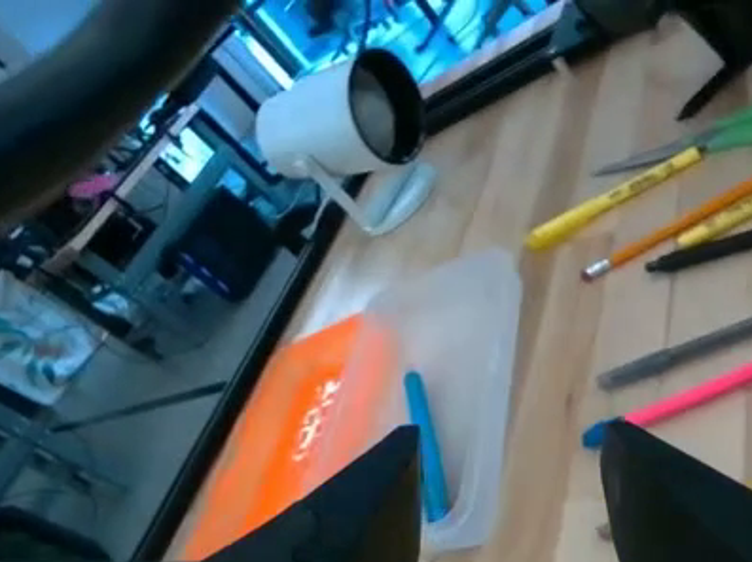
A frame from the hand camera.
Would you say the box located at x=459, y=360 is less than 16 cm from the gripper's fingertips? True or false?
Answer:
false
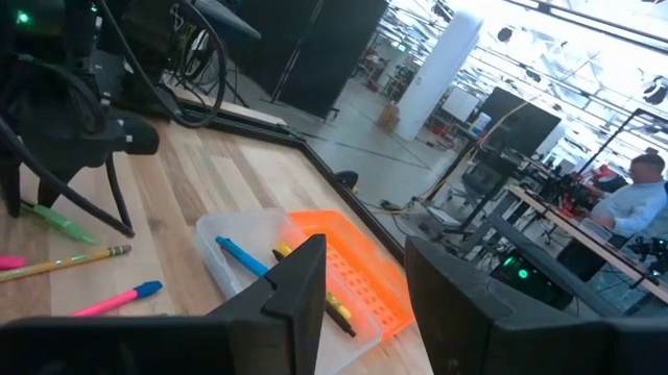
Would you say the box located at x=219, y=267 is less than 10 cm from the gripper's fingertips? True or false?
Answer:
false
